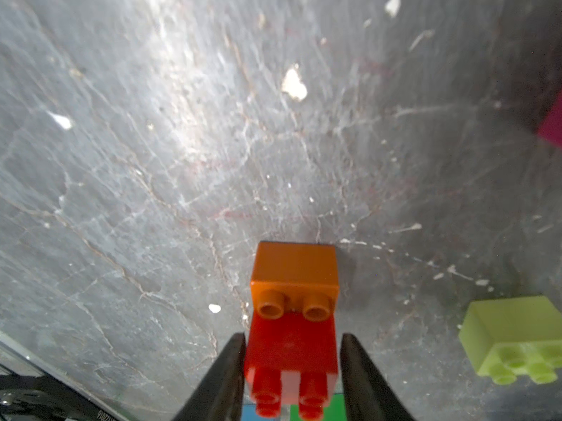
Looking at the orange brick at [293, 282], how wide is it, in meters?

0.031 m

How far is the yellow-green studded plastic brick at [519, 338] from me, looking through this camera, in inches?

4.0 in

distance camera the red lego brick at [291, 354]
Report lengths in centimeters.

8.1 cm

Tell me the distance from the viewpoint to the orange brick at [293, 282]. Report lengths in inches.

3.3 in

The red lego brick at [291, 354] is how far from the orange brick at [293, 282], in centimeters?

2.2 cm

